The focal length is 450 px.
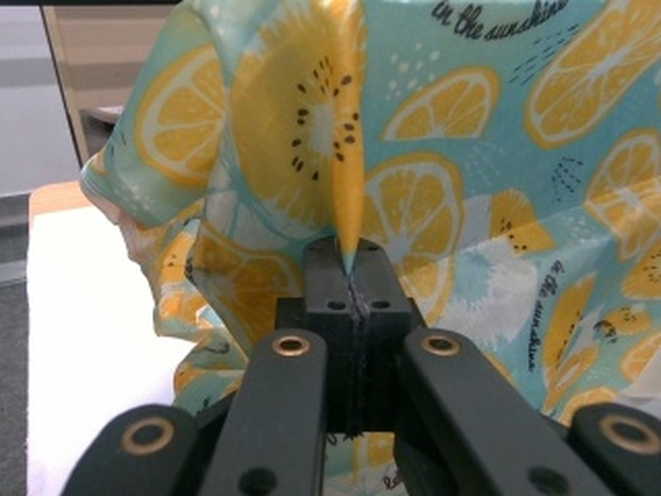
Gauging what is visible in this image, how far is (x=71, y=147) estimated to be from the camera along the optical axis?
4.411 feet

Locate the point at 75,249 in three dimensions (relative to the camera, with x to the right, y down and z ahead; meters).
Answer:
(-0.237, 0.001, 0.398)

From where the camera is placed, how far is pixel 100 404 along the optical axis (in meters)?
0.283

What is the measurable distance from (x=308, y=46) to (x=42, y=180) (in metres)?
1.574

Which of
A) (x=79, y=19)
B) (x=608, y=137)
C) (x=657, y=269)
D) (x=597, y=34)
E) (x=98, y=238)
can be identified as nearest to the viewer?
(x=597, y=34)

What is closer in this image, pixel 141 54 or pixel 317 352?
pixel 317 352

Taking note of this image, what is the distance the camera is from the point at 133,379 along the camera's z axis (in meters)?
0.301

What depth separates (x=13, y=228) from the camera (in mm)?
1326

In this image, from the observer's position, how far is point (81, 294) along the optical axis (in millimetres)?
355

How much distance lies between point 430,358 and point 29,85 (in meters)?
1.491

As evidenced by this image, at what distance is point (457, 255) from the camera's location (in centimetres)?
16.1

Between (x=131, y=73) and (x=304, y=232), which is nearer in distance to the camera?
(x=304, y=232)

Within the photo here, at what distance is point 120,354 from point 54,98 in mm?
1243

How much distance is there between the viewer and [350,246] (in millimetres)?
96

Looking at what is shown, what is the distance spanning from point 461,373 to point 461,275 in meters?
0.096

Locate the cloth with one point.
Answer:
(476, 187)

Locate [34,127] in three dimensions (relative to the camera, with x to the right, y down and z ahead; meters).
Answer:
(-0.880, -0.359, 1.256)

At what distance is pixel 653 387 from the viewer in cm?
32.0
